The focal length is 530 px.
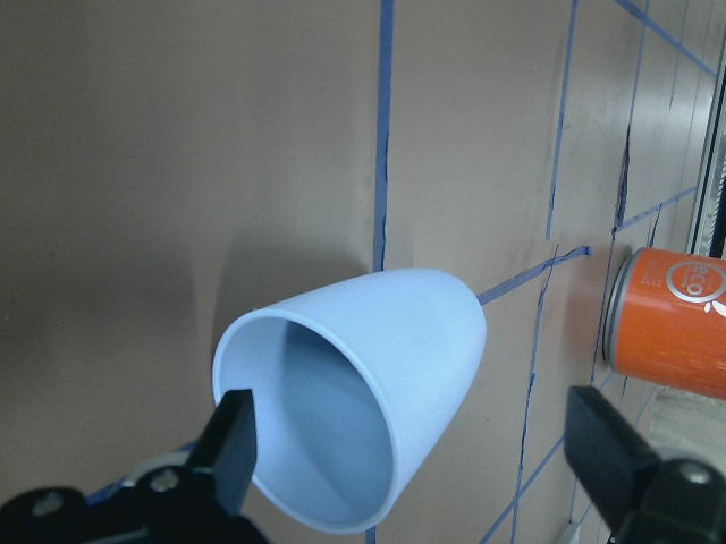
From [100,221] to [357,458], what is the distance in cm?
12.1

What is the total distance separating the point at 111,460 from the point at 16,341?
5.3cm

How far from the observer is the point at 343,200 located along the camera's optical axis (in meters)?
0.239

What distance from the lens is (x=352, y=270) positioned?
25.3cm

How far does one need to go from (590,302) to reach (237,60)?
54.3 cm

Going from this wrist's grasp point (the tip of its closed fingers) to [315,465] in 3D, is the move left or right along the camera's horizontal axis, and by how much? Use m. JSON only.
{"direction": "left", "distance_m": 0.032}

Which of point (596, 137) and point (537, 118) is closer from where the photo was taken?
point (537, 118)

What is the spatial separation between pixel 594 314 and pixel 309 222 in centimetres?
52.9

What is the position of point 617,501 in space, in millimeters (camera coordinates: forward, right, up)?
(113, 52, -50)

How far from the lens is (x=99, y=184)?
0.502 ft

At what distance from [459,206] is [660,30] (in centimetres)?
50.0

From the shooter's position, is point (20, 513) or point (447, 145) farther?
point (447, 145)

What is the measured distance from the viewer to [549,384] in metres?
0.550

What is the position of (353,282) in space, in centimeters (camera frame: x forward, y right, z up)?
(19.8, -0.7, -0.5)

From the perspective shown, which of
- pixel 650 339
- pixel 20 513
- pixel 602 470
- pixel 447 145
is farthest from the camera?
pixel 650 339

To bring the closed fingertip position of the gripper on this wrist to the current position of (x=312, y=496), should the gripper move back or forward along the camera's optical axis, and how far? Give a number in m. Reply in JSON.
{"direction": "forward", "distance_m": 0.025}

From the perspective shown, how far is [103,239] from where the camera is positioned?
0.157 meters

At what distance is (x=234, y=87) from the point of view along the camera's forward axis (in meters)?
0.183

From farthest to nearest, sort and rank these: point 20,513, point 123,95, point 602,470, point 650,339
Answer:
point 650,339
point 123,95
point 602,470
point 20,513

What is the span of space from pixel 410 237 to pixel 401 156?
4.5 cm

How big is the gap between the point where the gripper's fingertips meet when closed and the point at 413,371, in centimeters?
1.5

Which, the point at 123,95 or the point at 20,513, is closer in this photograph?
the point at 20,513

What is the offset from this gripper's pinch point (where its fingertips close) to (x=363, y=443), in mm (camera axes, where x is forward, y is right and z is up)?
(45, -15, -28)

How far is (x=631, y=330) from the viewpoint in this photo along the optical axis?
675mm

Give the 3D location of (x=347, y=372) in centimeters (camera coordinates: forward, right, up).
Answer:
(22.9, -1.1, -4.4)

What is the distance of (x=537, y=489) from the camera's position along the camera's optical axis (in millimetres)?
589

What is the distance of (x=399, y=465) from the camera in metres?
0.159
